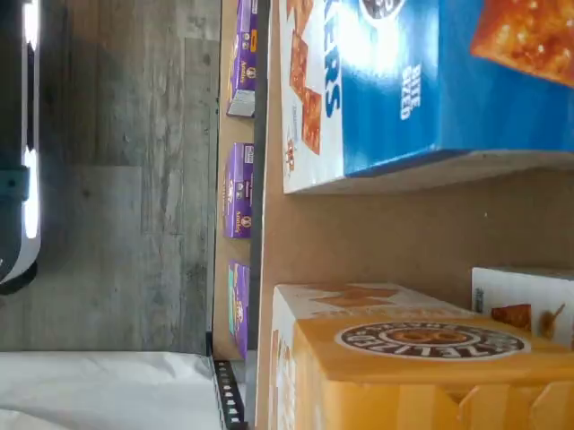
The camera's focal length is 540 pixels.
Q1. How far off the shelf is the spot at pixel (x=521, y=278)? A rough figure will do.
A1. It's 0.06 m up.

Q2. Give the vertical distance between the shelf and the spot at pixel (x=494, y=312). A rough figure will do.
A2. Its height is 0.03 m.

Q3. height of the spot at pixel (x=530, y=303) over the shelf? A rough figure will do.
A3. It's 0.07 m up.

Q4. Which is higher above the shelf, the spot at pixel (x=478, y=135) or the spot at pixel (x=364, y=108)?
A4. It's the spot at pixel (x=478, y=135).

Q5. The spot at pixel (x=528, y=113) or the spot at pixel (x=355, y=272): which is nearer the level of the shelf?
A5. It's the spot at pixel (x=355, y=272).

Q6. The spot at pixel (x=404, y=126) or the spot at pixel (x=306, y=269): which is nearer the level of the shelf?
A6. The spot at pixel (x=306, y=269) is lower.

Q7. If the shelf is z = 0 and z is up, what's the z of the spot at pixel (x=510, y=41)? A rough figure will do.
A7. It's 0.22 m up.

